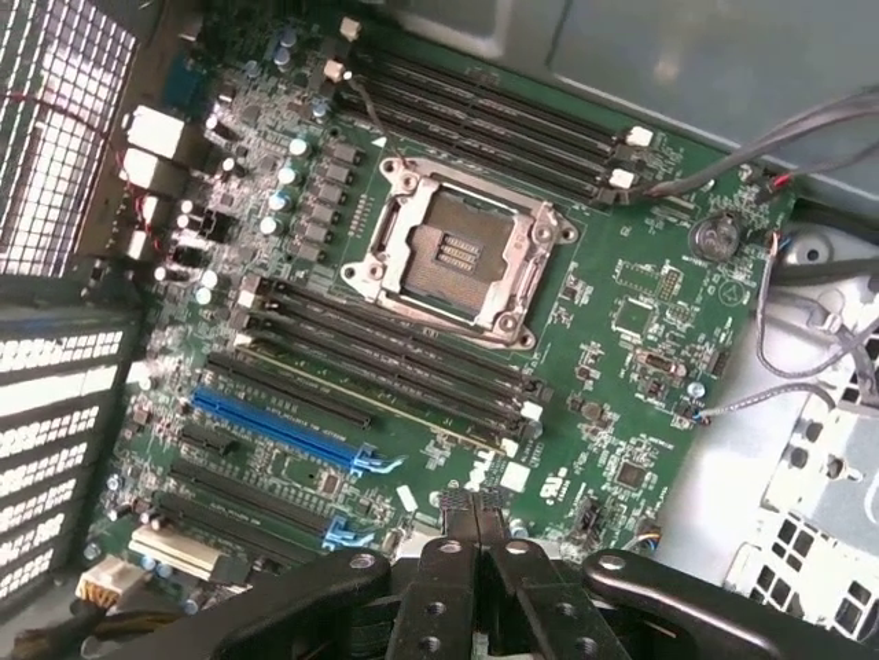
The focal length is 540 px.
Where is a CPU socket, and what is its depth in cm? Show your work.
Position in the image: (456, 260)
Edges: (377, 224), (539, 283)
Span in the image = sqrt((539 - 377)^2 + (283 - 224)^2) = 172 px
Real span ≈ 8.5 cm
Depth = focal length * real span / span in the image = 540 * 8.5 / 172 = 26.7 cm
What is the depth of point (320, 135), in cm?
27.3
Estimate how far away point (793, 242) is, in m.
0.274
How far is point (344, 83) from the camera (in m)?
0.263
